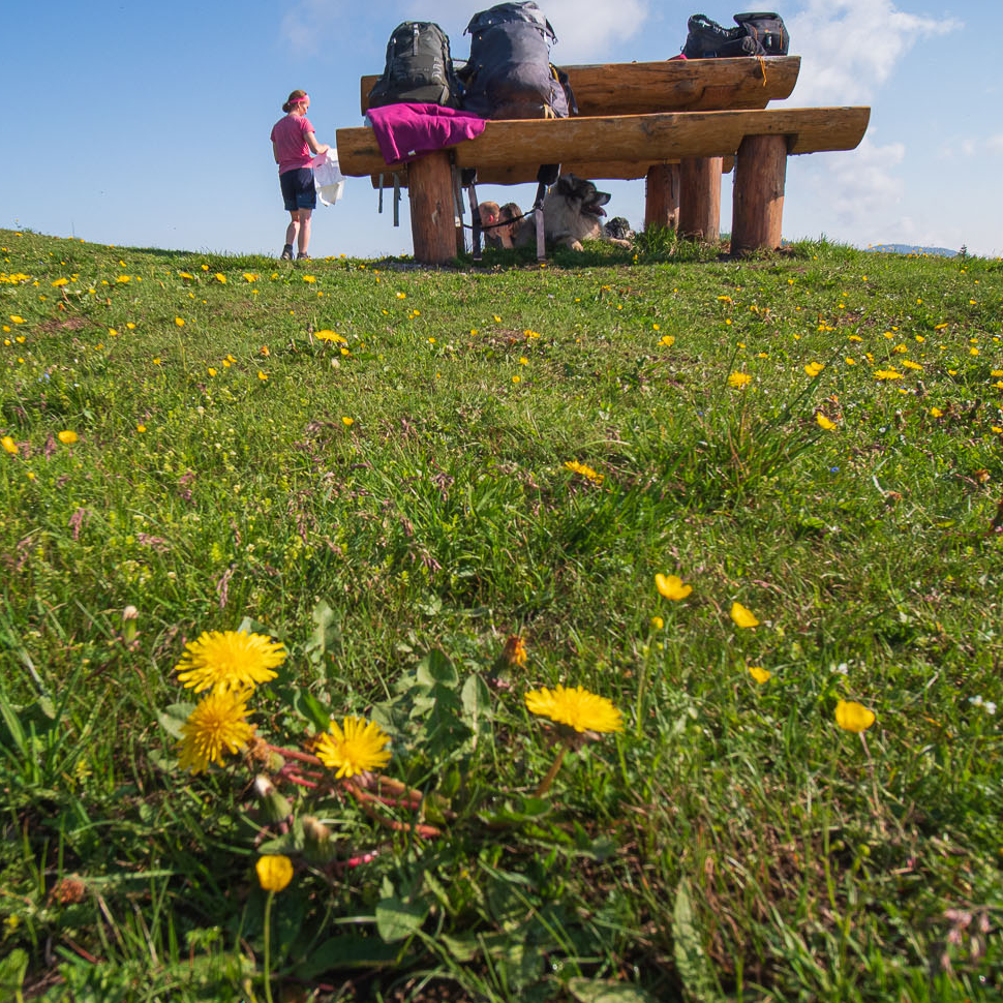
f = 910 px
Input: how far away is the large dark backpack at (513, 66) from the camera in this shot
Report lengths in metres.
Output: 4.72
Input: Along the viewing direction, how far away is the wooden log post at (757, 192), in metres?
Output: 4.50
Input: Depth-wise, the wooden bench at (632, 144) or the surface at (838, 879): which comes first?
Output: surface at (838, 879)
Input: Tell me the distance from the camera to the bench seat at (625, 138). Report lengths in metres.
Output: 4.38
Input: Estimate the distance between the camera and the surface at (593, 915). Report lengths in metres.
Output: 1.27
